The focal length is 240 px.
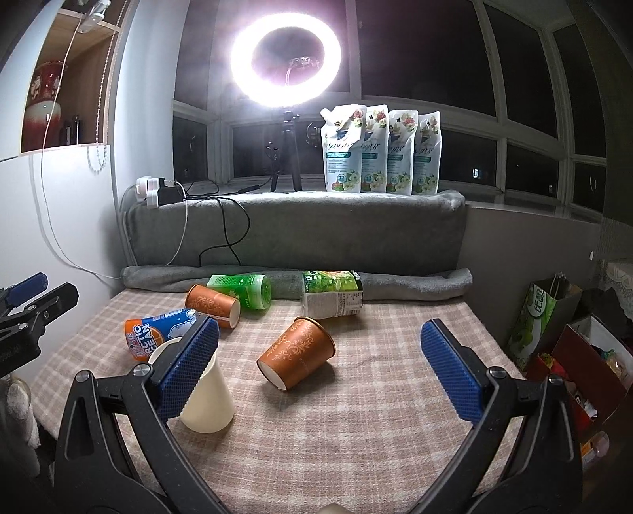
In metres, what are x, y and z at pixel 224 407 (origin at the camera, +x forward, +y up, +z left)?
(0.199, -0.161, 0.096)

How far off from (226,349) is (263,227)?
0.248 metres

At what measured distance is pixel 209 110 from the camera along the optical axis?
1011mm

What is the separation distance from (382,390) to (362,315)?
172 mm

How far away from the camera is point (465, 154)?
109.6 centimetres

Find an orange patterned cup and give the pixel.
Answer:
(297, 354)

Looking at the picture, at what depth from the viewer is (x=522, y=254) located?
46.3 centimetres

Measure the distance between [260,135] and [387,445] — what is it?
130.6 cm

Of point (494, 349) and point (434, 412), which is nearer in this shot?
point (434, 412)

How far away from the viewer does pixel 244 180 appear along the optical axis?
119.2 cm

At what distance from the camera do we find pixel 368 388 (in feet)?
0.867

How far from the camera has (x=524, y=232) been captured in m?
0.445

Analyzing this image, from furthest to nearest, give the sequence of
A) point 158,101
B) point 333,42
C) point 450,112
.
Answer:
1. point 450,112
2. point 158,101
3. point 333,42

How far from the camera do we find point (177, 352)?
0.245 ft

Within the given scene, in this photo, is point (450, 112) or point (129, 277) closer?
point (129, 277)

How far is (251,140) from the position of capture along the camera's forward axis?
45.65 inches

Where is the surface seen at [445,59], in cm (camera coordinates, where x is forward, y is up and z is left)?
(90.3, 106.4, -70.9)

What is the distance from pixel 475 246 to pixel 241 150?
116.9 centimetres
